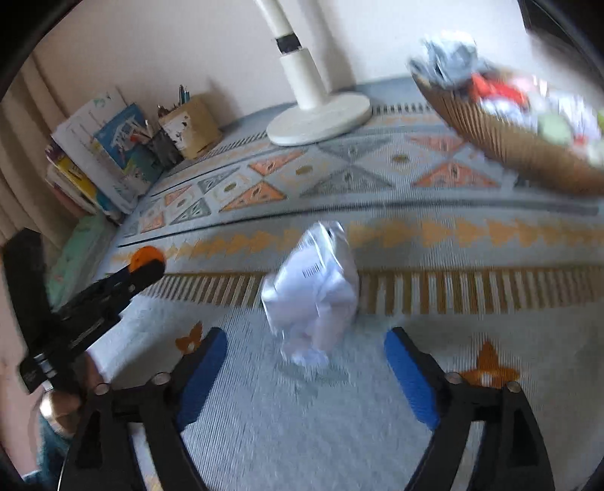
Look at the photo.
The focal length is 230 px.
[request] In this photo, does the spot at (493, 307) lie less than 4cm from the point the shot was taken from?
[reply] no
[request] Which object has the greater depth, the spot at (353, 294) or the spot at (148, 149)?
[reply] spot at (148, 149)
[request] Tell me how far into the scene the spot at (216, 406) sits, measured from the camera. [cm] Leave out the unit.
[reply] 12.8
[request] Could you check which is nearer to the camera, the spot at (402, 154) or the spot at (376, 375)?
[reply] spot at (376, 375)
